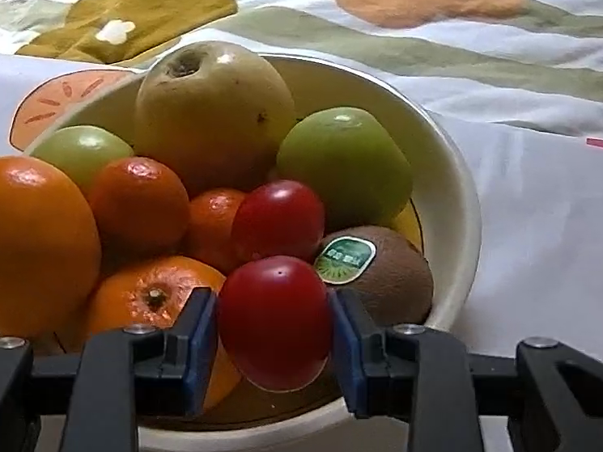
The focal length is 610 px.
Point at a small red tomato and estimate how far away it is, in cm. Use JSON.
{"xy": [271, 306], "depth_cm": 13.1}
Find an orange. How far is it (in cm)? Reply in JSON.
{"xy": [15, 241], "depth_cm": 17.4}
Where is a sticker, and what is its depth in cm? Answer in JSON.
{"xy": [348, 255], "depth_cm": 19.8}
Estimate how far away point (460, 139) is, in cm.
29.7
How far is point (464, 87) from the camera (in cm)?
61.2
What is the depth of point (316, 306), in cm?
13.2
